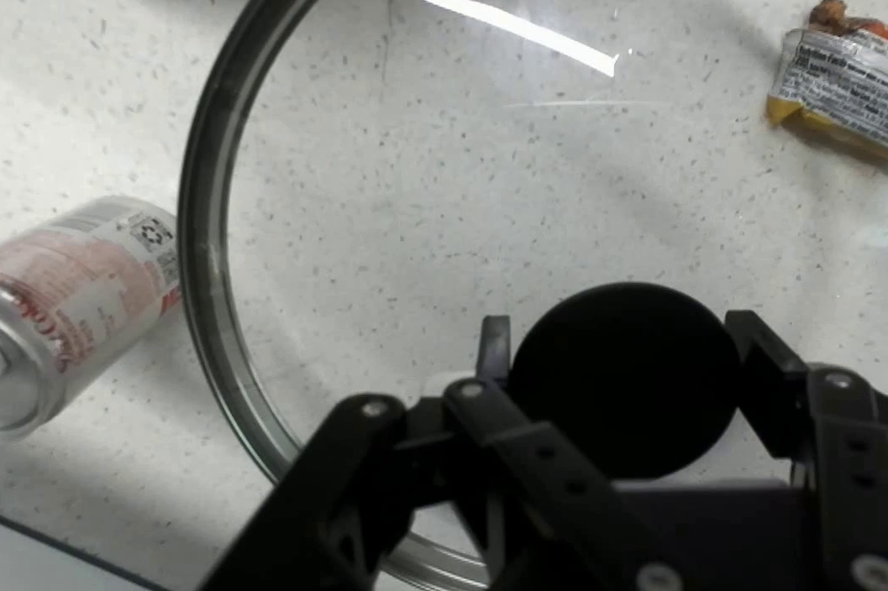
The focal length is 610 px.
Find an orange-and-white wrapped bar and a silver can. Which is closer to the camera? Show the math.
Orange-and-white wrapped bar: at (879, 91), depth ≈ 23.5 cm
Silver can: at (80, 298), depth ≈ 20.4 cm
Depths: 20.4 < 23.5
Answer: silver can
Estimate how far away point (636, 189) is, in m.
0.28
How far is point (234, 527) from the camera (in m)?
0.35
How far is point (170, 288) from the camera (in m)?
0.26
